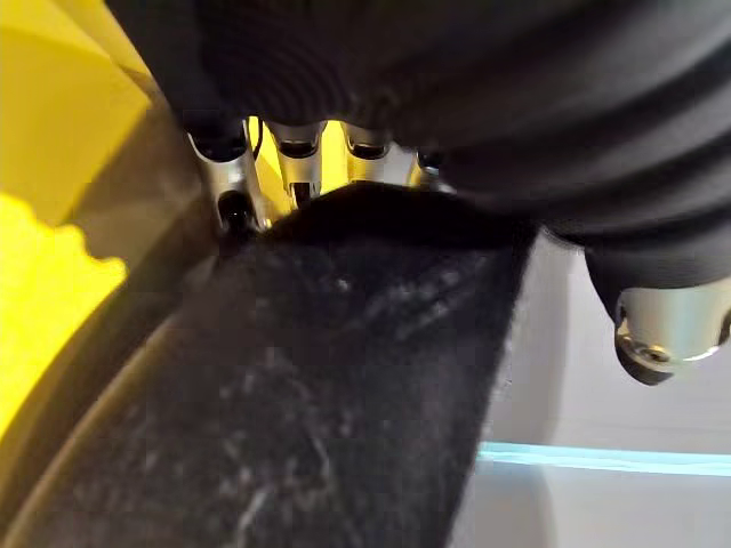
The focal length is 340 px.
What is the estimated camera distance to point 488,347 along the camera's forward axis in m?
0.06

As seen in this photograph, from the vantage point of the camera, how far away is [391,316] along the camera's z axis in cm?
6.2

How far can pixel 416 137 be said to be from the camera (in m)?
0.07

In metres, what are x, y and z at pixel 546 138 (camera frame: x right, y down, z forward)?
(0.028, -0.024, 0.055)

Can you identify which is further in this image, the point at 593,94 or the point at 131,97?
the point at 131,97

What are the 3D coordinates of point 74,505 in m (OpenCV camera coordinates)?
(-0.040, 0.030, 0.046)

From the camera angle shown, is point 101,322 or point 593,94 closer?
point 593,94

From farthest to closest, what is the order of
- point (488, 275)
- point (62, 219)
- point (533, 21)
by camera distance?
point (62, 219)
point (488, 275)
point (533, 21)

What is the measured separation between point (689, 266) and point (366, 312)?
0.09 metres

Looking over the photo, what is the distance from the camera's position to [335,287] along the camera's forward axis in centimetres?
6.4

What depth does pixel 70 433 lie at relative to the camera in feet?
0.20

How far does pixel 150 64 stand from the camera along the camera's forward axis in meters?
0.06

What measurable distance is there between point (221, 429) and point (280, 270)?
0.094 ft

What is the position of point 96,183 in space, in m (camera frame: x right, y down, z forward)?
(-0.075, -0.028, 0.093)

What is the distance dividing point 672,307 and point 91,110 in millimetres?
177

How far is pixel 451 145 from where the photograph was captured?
0.211ft

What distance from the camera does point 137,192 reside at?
100 mm

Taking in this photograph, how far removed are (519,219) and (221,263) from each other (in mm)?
86

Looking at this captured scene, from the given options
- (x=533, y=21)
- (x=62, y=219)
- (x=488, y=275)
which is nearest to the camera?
(x=533, y=21)

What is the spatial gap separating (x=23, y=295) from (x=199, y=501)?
0.07 meters

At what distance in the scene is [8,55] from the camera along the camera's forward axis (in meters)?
0.07

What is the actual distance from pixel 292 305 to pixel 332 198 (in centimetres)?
2.6
